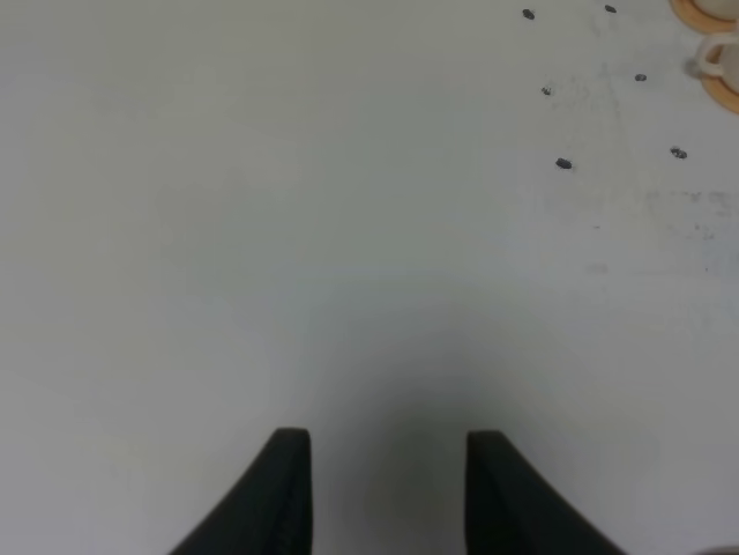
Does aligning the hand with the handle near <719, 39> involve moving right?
yes
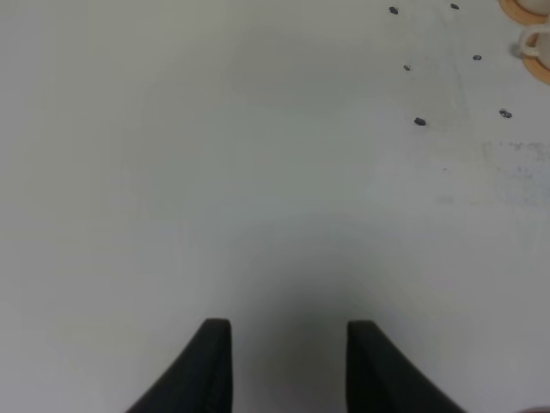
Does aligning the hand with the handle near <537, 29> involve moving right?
yes
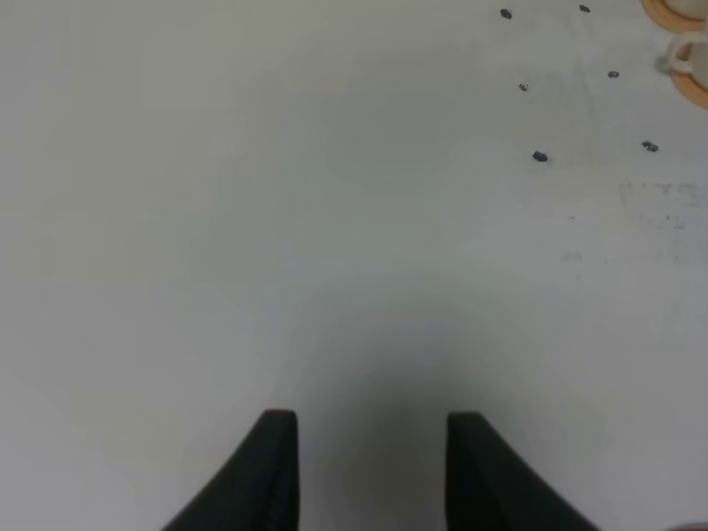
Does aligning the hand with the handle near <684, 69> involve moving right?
yes
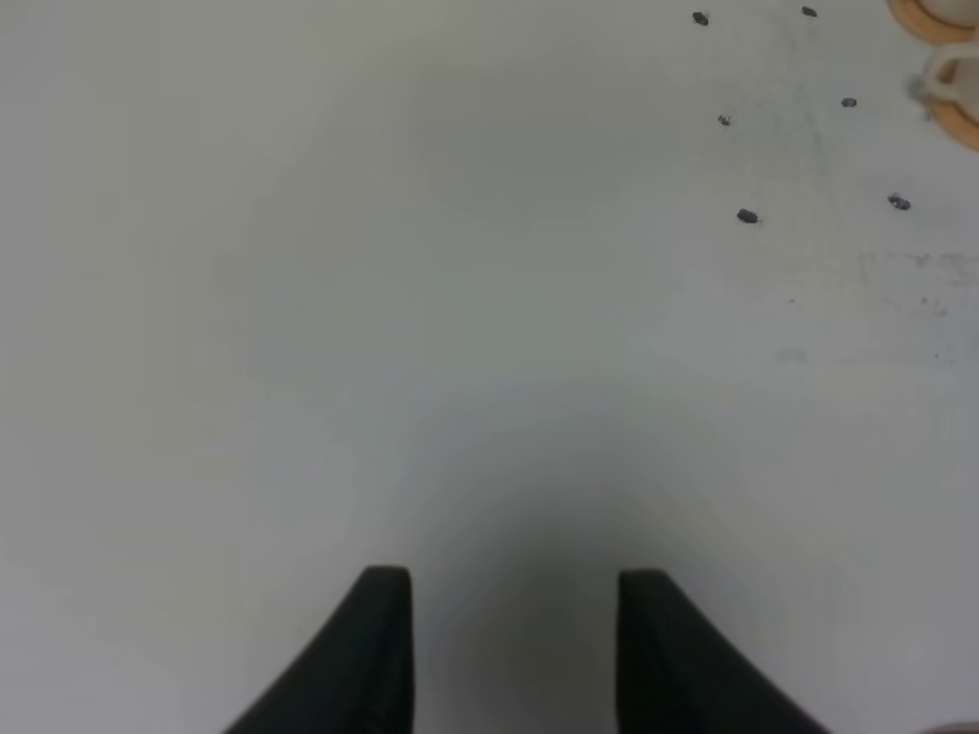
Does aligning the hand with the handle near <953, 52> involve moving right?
yes
